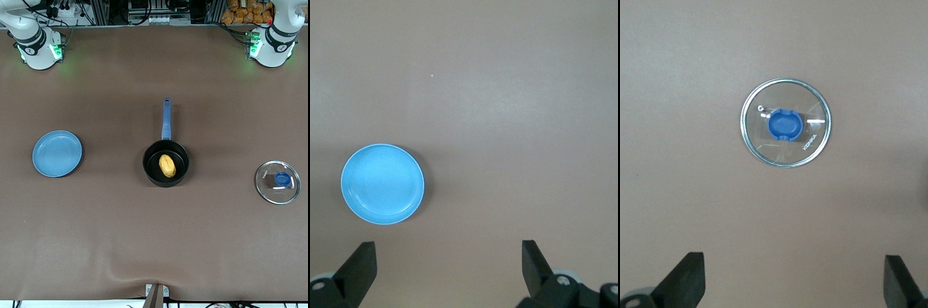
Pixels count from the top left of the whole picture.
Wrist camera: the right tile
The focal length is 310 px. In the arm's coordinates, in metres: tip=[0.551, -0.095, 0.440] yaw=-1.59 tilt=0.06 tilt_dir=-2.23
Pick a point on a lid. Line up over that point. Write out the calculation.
Lid: pixel (786, 125)
Where the gripper would land: (798, 161)
Error right in the picture ≈ -0.019 m
Error up in the picture ≈ 0.073 m
Picture right, in the arm's axes = (cos(yaw), sin(yaw)) = (cos(-1.59), sin(-1.59)) = (-0.019, -1.000)
Picture up, in the arm's axes = (-sin(yaw), cos(yaw)) = (1.000, -0.019)
Move = error right × picture right + error up × picture up = -0.019 × (-0.019, -1.000) + 0.073 × (1.000, -0.019) = (0.073, 0.018) m
Goal = tip + move = (0.551, -0.095) + (0.073, 0.018) = (0.624, -0.077) m
Distance to move = √(0.073² + 0.018²) = 0.075 m
Lined up already (within 0.02 m)? 0.075 ≥ 0.02, so no
